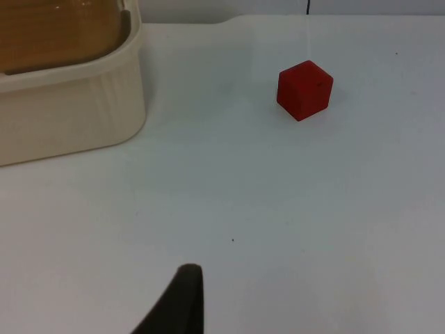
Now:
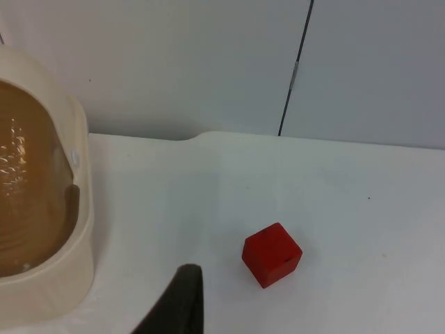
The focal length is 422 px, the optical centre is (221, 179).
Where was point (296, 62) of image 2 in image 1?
out of view
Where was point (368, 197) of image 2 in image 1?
[397, 54]
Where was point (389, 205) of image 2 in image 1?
[417, 58]
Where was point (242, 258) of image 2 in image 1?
[276, 100]
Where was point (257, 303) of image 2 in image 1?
[293, 131]
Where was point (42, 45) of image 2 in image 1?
out of view
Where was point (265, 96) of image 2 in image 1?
out of view
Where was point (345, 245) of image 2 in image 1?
[375, 88]
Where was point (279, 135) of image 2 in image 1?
[307, 14]
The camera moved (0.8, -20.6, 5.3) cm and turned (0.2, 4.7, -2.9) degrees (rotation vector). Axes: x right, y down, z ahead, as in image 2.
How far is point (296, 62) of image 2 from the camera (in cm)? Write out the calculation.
Match in image 1: out of view, so can't triangulate
Depth ≈ 58.3 cm
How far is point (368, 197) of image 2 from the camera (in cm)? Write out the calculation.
Match in image 1: (397, 54)
Lens distortion: small
Corrected for the turn = (397, 54) rotated by (-0.2, -4.7, 2.9) degrees = (363, 67)
Disparity in y = 67 − 197 = -130 px
Pixels from centre = 67 − 179 = -112 px
Depth = (focal length × move down − pixels from centre × move ahead) / disparity = (422 × (-20.6) − (-112) × 5.3) / (-130) = (-8693.2 − (-593.6)) / (-130) = -8099.6 / (-130) = 62.3 cm
